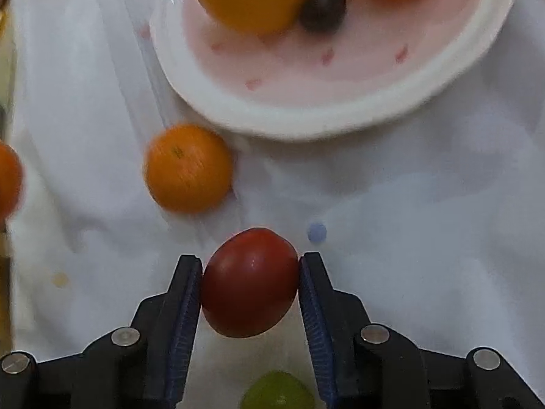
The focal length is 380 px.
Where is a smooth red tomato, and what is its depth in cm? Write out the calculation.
Pixel: (250, 283)
Edges: (210, 258), (287, 310)
Span in pixels = √((287 - 210)² + (310 - 258)²) = 93 px
Actual span ≈ 3.0 cm
Distance = focal length · actual span / span in pixels = 380 · 3.0 / 93 = 12.3 cm
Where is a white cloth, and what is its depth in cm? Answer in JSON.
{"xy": [540, 191], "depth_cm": 10.6}
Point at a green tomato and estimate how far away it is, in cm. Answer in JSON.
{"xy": [276, 403], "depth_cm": 13.4}
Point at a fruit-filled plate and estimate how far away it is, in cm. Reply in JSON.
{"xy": [428, 38], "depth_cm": 13.9}
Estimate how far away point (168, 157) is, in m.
0.17
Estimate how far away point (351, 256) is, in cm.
14.7
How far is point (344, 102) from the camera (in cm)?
14.5
